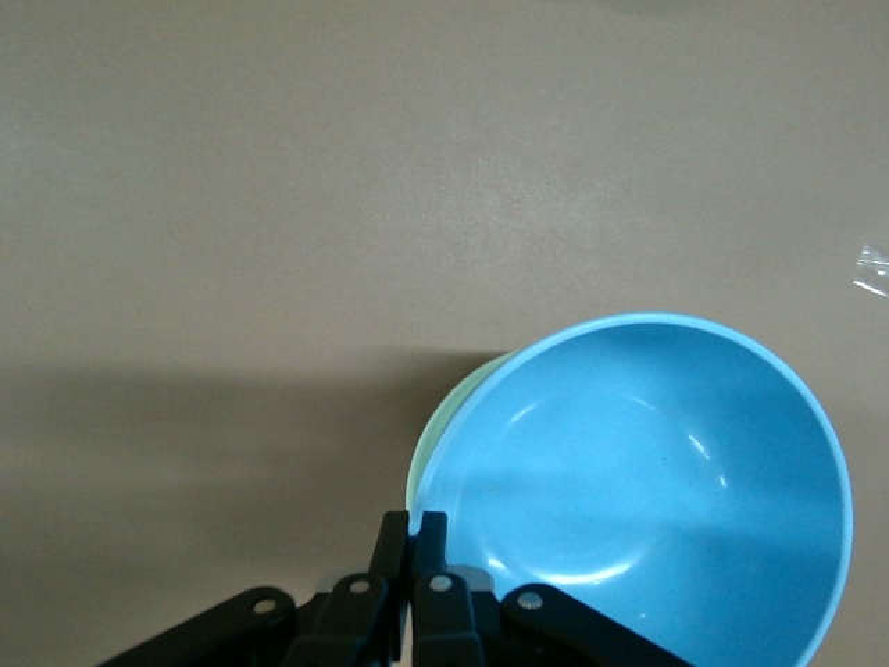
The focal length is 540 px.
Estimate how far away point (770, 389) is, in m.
0.167
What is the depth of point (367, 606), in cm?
10.9
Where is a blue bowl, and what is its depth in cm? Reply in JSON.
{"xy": [646, 466], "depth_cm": 19.5}
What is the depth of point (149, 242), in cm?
25.0
